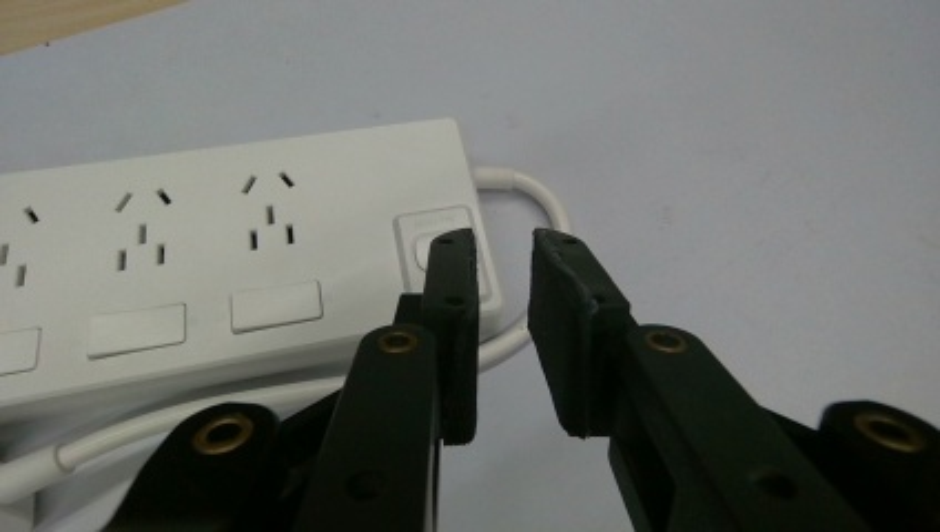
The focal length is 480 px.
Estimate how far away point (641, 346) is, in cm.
7.4
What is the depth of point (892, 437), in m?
0.06
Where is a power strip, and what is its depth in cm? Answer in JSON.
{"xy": [207, 267], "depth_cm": 16.5}
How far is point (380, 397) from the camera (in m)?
0.06
